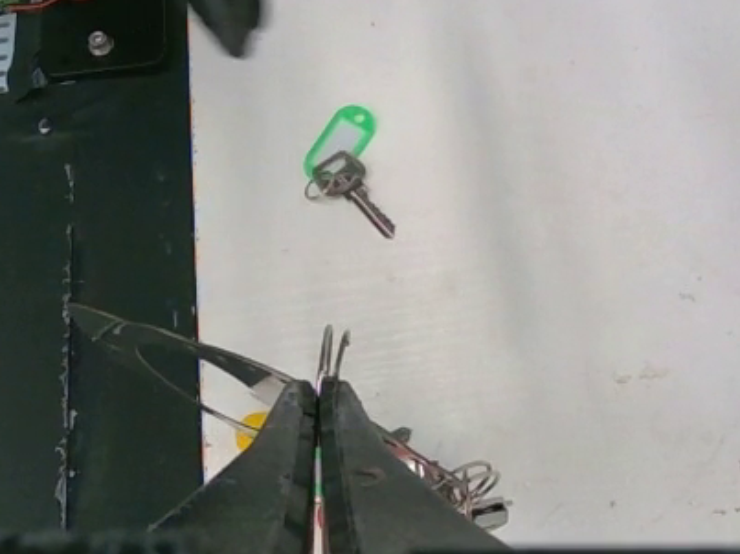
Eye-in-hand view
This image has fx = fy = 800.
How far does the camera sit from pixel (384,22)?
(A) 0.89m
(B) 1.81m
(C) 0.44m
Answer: (C)
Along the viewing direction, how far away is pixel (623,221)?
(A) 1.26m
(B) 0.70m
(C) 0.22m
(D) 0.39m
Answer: (D)
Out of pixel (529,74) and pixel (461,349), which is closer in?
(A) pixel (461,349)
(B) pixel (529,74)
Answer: (A)
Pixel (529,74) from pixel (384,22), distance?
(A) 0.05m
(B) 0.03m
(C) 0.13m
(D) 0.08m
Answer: (D)
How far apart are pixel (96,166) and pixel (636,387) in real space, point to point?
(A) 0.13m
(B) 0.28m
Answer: (B)
